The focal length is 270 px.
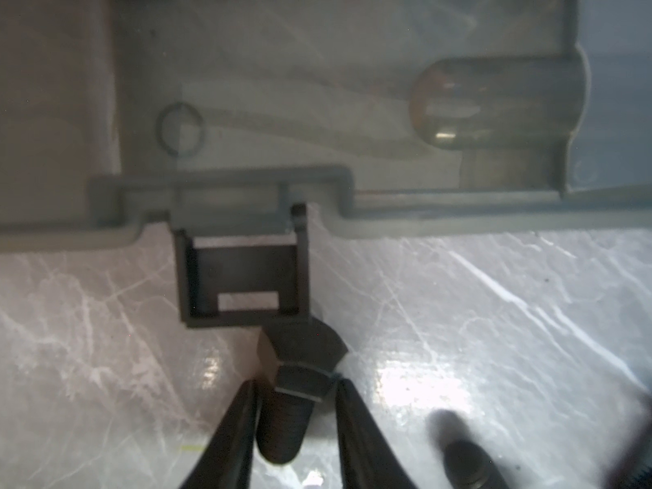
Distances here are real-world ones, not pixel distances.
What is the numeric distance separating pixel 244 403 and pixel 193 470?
0.070ft

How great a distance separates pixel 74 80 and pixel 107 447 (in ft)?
0.391

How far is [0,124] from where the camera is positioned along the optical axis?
0.077 meters

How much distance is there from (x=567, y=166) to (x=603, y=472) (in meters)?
0.105

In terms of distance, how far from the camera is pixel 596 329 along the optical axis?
0.105 m

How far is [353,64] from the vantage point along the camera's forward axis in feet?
0.276

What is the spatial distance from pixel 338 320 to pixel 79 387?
0.312 ft

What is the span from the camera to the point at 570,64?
8.8 cm

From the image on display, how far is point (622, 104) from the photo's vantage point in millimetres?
93

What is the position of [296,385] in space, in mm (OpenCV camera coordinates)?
(-8, 36, 74)

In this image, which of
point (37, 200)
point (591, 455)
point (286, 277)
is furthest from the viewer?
point (591, 455)

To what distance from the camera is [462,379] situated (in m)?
0.103

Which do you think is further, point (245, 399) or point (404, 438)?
point (404, 438)

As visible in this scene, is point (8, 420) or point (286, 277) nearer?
point (286, 277)

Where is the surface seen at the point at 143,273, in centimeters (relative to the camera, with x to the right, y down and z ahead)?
(-6.2, 0.9, 8.7)

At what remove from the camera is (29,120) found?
0.255 feet

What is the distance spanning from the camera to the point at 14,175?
0.260 feet

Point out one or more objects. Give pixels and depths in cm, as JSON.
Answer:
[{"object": "black screw", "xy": [284, 426], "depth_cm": 8.0}]
